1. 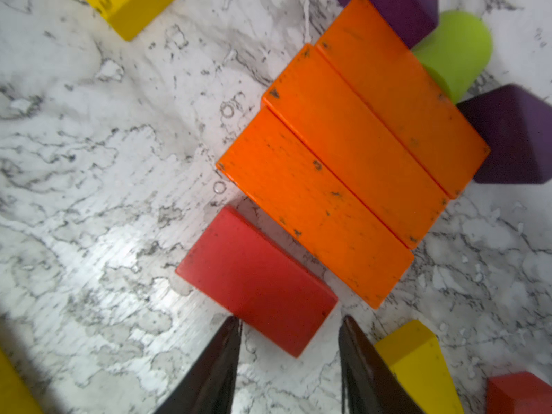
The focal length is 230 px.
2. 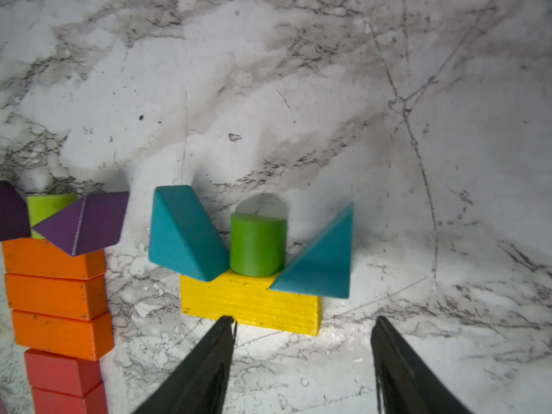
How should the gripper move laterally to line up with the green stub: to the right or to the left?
Left.

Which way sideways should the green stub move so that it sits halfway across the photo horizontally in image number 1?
Left.

